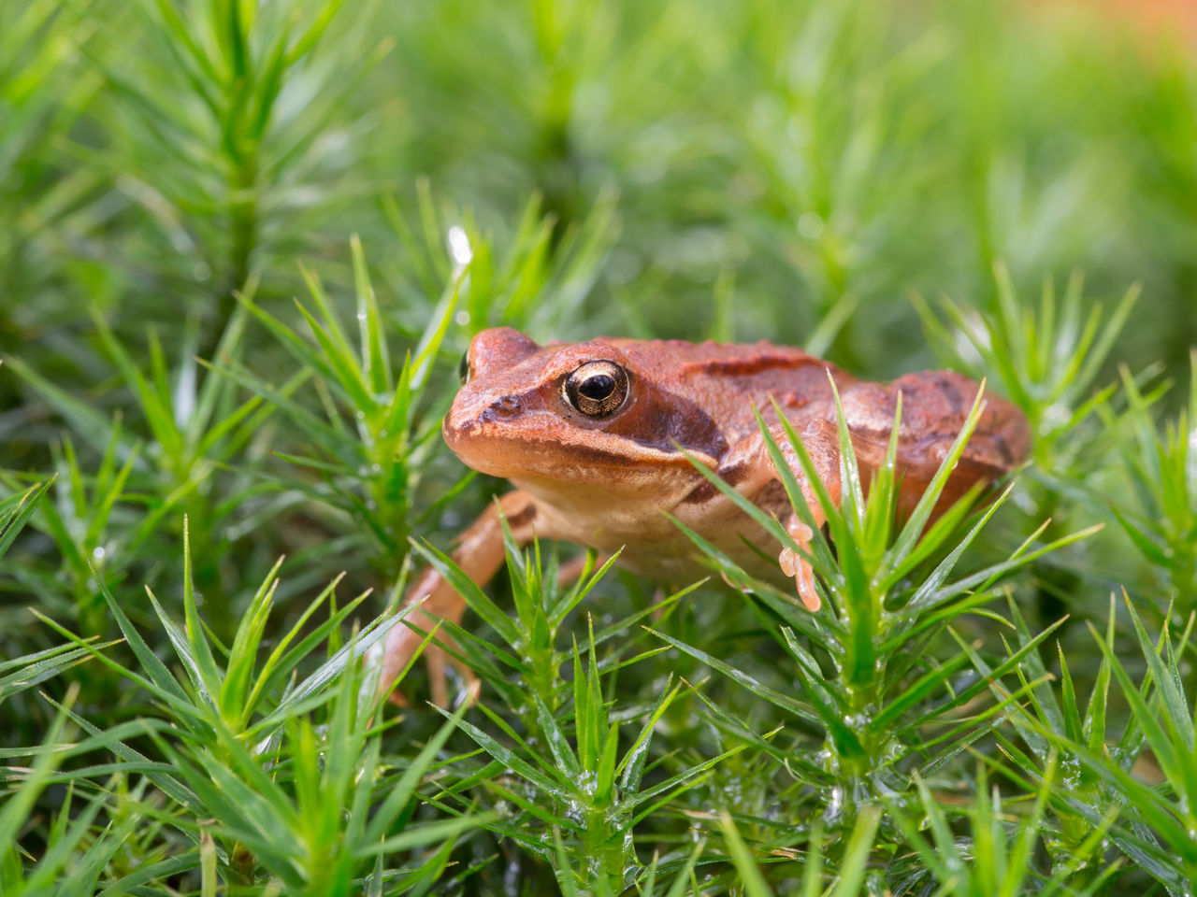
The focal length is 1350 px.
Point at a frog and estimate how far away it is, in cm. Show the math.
Position in the image: (654, 448)
Opposite edges: (414, 581), (1017, 409)
Size in pixels = √((1017 − 414)² + (581 − 409)²) = 627 px
Physical size ≈ 4.4 cm
Distance from the camera = focal length × physical size ÷ size in pixels = 1350 × 4.4 ÷ 627 = 9.5 cm
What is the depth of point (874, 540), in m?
0.078
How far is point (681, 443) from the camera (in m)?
0.095
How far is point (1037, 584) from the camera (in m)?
0.099
